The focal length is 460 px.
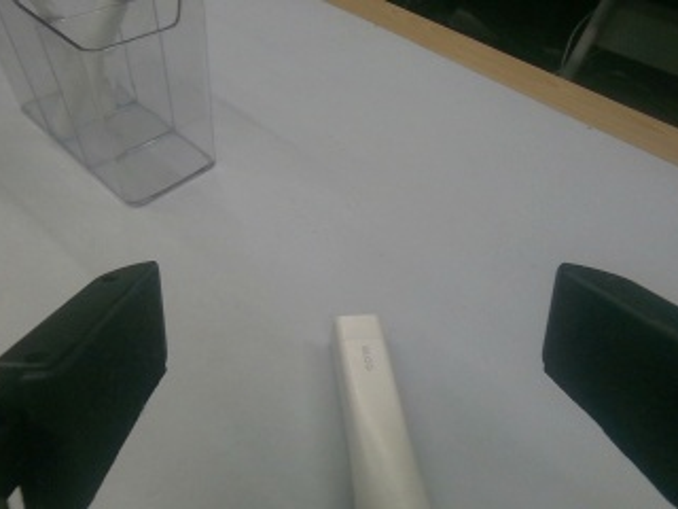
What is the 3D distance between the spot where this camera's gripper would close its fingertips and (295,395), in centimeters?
9.1

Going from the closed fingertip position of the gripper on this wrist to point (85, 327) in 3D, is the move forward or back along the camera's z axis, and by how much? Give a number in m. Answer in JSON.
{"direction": "back", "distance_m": 0.047}

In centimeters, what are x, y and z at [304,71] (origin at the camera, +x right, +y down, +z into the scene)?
(-2.7, -14.0, 35.1)

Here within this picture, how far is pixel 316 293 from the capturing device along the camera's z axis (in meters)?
0.220

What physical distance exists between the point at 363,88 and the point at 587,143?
0.539 feet

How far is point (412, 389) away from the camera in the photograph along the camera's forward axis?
7.72 inches

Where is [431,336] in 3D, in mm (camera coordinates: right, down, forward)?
(42, 37, 215)

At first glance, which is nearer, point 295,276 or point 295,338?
point 295,338

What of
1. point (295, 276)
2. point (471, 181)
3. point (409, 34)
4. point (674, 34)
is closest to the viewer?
point (295, 276)

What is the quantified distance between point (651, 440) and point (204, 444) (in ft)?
0.467

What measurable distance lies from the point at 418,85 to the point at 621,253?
18.5 centimetres

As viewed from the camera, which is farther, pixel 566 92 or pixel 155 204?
pixel 566 92

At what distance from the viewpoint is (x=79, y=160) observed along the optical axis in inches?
9.78

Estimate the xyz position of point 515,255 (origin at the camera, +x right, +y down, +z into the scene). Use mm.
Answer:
(95, 1, 257)

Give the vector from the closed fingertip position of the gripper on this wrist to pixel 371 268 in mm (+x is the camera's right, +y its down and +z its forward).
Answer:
(16, 0, 123)

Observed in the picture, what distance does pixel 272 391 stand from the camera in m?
0.185

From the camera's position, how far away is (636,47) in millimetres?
1438

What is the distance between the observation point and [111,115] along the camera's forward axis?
19.5 centimetres

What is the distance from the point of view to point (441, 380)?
201 mm

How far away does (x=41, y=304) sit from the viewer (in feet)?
0.634

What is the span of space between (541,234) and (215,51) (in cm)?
27.0

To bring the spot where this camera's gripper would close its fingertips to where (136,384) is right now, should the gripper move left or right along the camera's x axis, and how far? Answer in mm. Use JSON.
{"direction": "left", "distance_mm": 36}

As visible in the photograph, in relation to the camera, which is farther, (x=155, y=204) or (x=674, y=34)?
(x=674, y=34)

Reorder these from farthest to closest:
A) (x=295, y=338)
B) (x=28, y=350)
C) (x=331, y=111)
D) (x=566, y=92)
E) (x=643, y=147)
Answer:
1. (x=566, y=92)
2. (x=643, y=147)
3. (x=331, y=111)
4. (x=295, y=338)
5. (x=28, y=350)

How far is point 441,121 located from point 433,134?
19 millimetres

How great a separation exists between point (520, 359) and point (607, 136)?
21.9cm

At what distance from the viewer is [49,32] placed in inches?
7.15
